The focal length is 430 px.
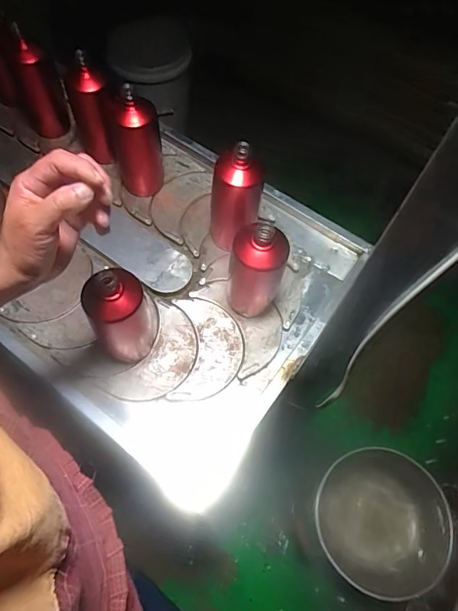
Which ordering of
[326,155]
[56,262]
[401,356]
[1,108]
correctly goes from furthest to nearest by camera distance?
[326,155] → [401,356] → [1,108] → [56,262]

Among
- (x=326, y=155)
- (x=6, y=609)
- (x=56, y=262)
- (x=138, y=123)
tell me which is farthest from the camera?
(x=326, y=155)

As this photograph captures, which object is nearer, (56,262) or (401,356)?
(56,262)

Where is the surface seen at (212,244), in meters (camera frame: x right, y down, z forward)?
(-0.031, -0.112, 0.792)

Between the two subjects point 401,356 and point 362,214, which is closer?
point 401,356

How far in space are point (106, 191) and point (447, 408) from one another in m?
1.562

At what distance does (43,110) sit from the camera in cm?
89.2

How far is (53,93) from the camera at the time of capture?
2.871ft

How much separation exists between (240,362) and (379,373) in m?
0.844

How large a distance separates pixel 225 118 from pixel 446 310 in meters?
1.248

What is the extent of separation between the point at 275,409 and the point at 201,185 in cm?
74.5

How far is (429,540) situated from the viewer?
1.049m

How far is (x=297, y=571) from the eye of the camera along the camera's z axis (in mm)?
1134

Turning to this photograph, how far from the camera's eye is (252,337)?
726 millimetres

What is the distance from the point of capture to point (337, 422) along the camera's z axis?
1.313m

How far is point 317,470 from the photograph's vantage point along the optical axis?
1252 mm

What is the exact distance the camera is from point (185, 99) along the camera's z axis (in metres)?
1.900

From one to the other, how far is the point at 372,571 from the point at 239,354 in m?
0.761

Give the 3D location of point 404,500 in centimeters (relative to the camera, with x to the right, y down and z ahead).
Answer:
(45.3, 50.1, 111.4)

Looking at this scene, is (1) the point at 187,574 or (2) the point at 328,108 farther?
(2) the point at 328,108

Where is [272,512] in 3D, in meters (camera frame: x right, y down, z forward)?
(0.120, 0.576, 1.207)

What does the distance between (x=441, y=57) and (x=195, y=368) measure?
1.350 meters

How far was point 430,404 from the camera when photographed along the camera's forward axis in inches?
60.44
